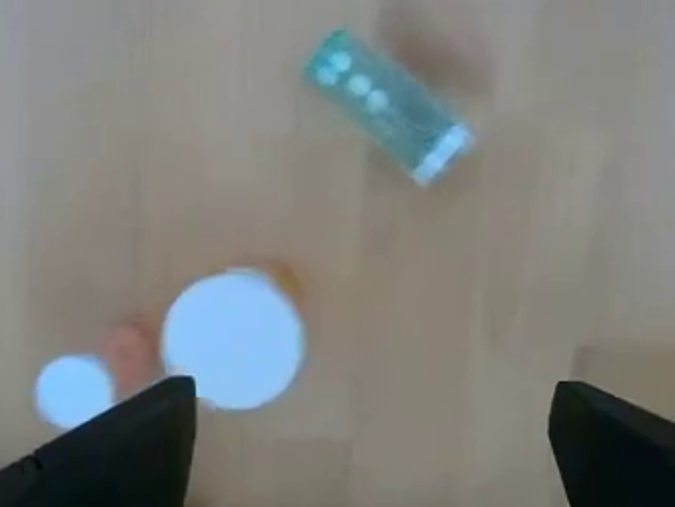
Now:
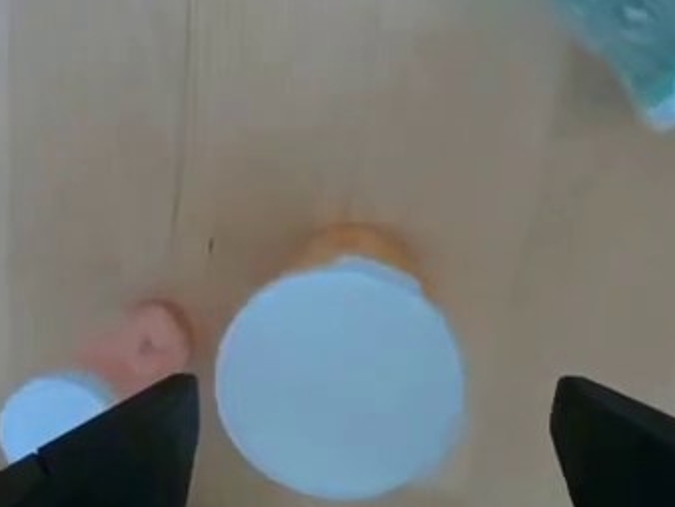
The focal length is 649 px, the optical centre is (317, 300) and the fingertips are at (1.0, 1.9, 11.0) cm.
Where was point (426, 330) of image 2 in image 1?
[275, 305]
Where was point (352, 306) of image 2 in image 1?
[233, 294]
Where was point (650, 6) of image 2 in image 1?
[404, 116]
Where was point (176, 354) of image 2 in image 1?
[141, 355]
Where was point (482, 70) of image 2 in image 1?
[321, 157]
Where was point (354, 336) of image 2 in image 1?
[236, 312]
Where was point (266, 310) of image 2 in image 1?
[186, 304]
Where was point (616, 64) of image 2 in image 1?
[390, 151]
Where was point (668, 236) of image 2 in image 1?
[446, 251]
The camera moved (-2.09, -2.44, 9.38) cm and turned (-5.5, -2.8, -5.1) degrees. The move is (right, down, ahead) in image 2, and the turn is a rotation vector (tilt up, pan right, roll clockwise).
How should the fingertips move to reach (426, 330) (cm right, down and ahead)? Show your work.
Same point in image 1: (275, 305)
Lens distortion: small
With the camera's turn undone = (275, 305) rotated by (5.5, 2.8, 5.1) degrees = (309, 240)
Disparity in x = 309 - 426 = -117 px
Pixels from centre = 309 - 317 = -8 px
Depth = (focal length * move right - pixels from centre * move ahead) / disparity = (649 * (-2.09) - (-8) * 9.38) / (-117) = (-1356.41 - (-75.04)) / (-117) = -1281.37 / (-117) = 11.0 cm
Right of the camera = (x - centre x) * depth / focal length = (426 - 317) * 11.0 / 649 = 1.8 cm
Down from the camera = (y - centre y) * depth / focal length = (330 - 300) * 11.0 / 649 = 0.5 cm
From the fingertips = (right, down, depth) - fingertips = (1.8, 0.5, 11.0) - (1.0, 1.9, 11.0) = (0.8, -1.4, 0.0) cm
If I closed now, would that point be between the fingertips? maybe
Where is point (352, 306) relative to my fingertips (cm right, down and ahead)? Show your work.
Same point in image 1: (233, 294)
Lens distortion: small
With the camera's turn undone = (233, 294) rotated by (5.5, 2.8, 5.1) degrees = (268, 226)
Disparity in x = 268 - 352 = -84 px
Pixels from centre = 268 - 317 = -49 px
Depth = (focal length * move right - pixels from centre * move ahead) / disparity = (649 * (-2.09) - (-49) * 9.38) / (-84) = (-1356.41 - (-459.62)) / (-84) = -896.79 / (-84) = 10.7 cm
Right of the camera = (x - centre x) * depth / focal length = (352 - 317) * 10.7 / 649 = 0.6 cm
Down from the camera = (y - centre y) * depth / focal length = (306 - 300) * 10.7 / 649 = 0.1 cm
From the fingertips = (right, down, depth) - fingertips = (0.6, 0.1, 10.7) - (1.0, 1.9, 11.0) = (-0.4, -1.8, -0.3) cm
If I closed now, would that point be between the fingertips? maybe
